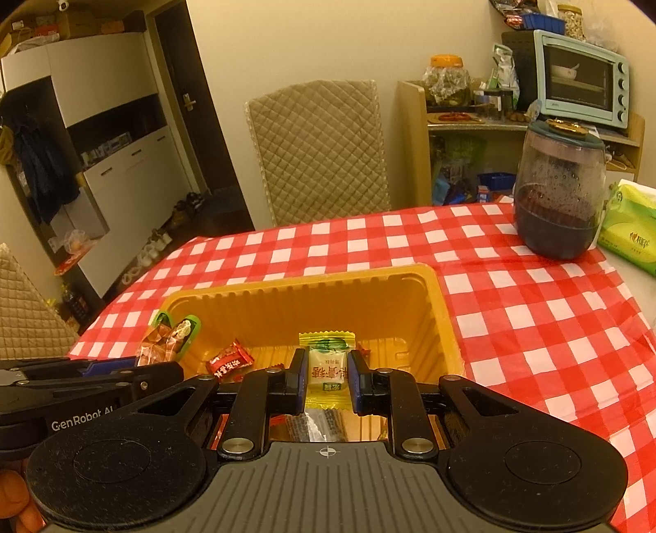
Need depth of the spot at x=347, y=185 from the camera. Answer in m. Close to 1.015m.
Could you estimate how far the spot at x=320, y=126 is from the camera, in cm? It's roughly 90.6cm from the lens.
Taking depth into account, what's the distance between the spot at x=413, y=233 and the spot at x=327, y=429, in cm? They're about 30.4cm apart.
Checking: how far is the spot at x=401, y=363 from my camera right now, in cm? Approximately 26.4cm.
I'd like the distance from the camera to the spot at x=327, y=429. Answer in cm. Roughly 20.7cm.
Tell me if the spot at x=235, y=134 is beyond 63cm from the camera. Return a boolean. true
